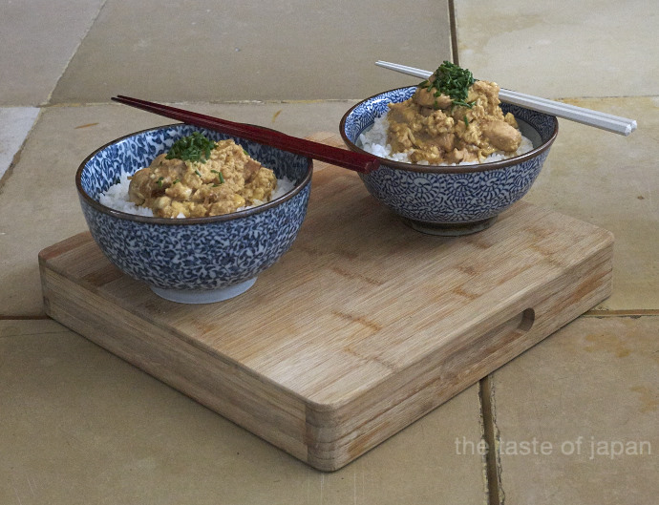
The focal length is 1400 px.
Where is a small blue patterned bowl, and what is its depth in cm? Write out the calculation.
Location: (192, 239)
Opposite edges: (81, 204), (295, 237)
Apparent span = sqrt((295 - 81)**2 + (237 - 204)**2) = 217 px
Physical span ~ 14.0 cm
Depth = focal length * physical span / apparent span = 1400 * 14.0 / 217 = 90.3 cm
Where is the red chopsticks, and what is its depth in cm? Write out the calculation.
Location: (261, 136)
Opposite edges: (114, 96), (377, 165)
Apparent span = sqrt((377 - 114)**2 + (165 - 96)**2) = 272 px
Physical span ~ 18.8 cm
Depth = focal length * physical span / apparent span = 1400 * 18.8 / 272 = 96.8 cm
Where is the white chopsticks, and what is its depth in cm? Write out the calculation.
Location: (540, 105)
Opposite edges: (375, 63), (635, 128)
Apparent span = sqrt((635 - 375)**2 + (128 - 63)**2) = 268 px
Physical span ~ 18.9 cm
Depth = focal length * physical span / apparent span = 1400 * 18.9 / 268 = 98.7 cm
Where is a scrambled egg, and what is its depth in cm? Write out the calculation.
Location: (202, 183)
Opposite edges: (128, 193), (275, 178)
Apparent span = sqrt((275 - 128)**2 + (193 - 178)**2) = 148 px
Physical span ~ 9.7 cm
Depth = focal length * physical span / apparent span = 1400 * 9.7 / 148 = 91.8 cm
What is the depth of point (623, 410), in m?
0.914
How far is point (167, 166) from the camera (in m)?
0.919
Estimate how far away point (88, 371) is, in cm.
96.6
